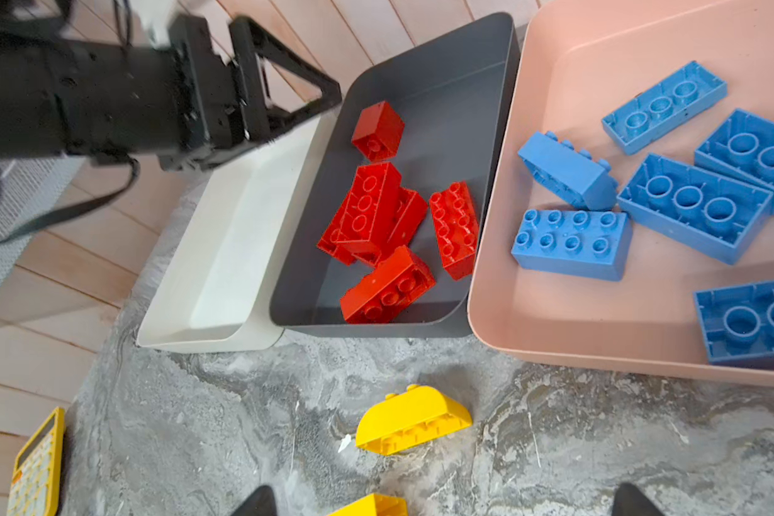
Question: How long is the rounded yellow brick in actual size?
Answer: 6.5 cm.

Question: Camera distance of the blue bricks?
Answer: 22.7 cm.

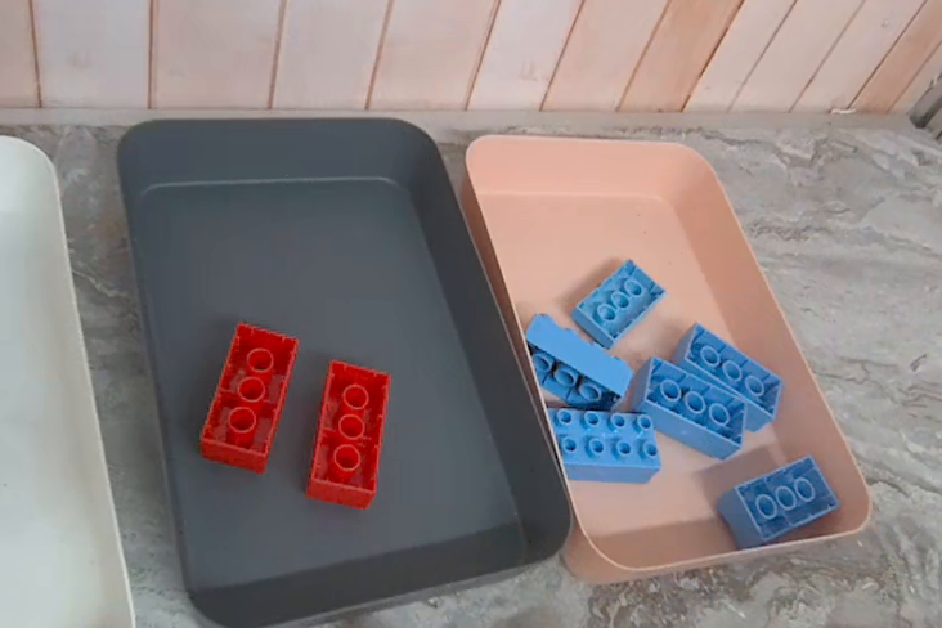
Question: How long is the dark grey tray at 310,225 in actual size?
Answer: 26.5 cm.

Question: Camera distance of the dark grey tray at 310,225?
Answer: 51.7 cm.

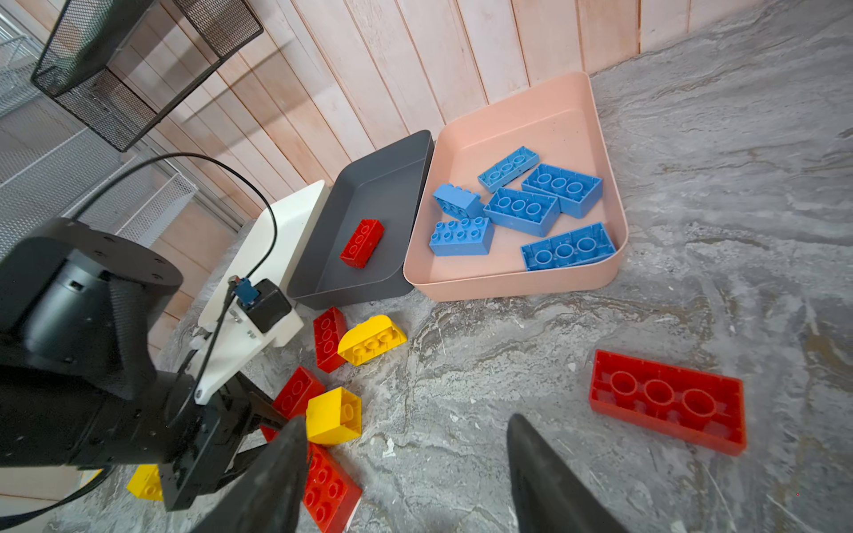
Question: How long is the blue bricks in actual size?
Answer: 6.9 cm.

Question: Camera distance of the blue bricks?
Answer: 28.9 cm.

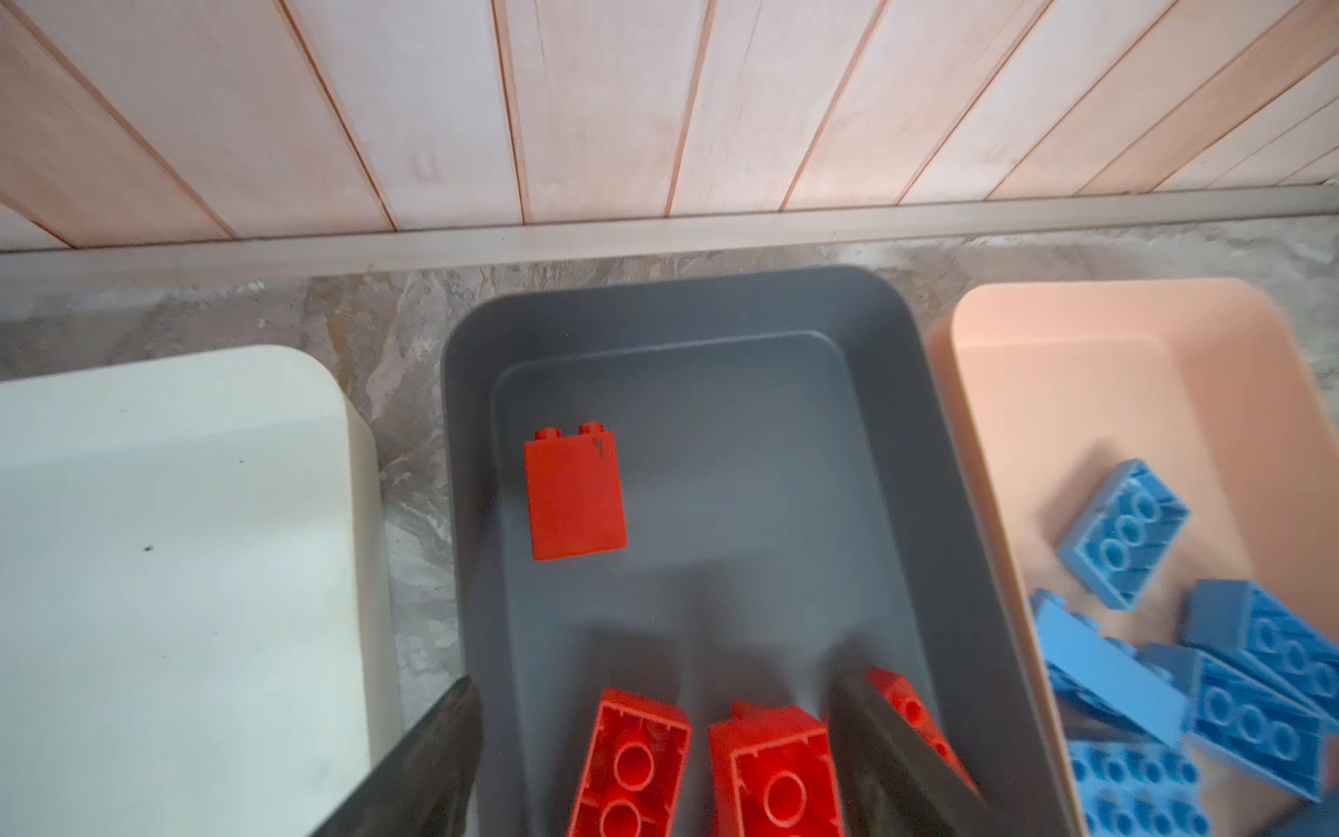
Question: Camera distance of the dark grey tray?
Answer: 19.9 cm.

